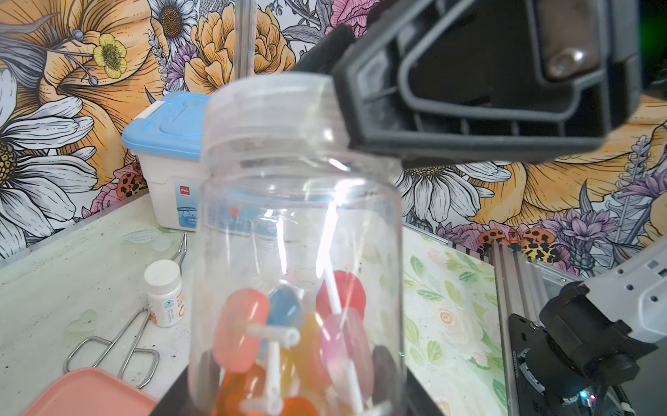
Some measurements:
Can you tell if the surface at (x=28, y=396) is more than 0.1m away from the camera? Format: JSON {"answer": true}
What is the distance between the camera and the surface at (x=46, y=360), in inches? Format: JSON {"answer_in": 11.7}
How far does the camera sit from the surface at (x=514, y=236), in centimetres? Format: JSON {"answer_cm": 69.8}
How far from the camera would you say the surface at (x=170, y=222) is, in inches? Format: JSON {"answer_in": 19.2}
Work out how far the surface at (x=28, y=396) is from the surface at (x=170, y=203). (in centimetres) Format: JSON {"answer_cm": 28.4}
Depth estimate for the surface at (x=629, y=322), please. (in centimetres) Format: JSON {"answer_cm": 34.8}
